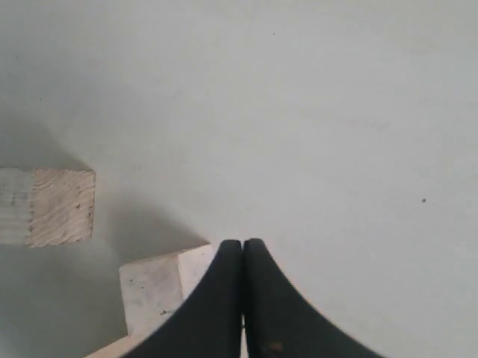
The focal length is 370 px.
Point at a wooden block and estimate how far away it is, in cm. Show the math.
Location: (47, 204)
Edges: (45, 245), (47, 169)
Size in the image = √((47 - 45)² + (245 - 169)²) = 76 px
True size ≈ 4.9 cm
Depth = focal length · true size / size in the image = 370 · 4.9 / 76 = 23.9 cm
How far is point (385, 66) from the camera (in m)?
0.20
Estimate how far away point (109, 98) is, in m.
0.27
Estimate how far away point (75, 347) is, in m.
0.27
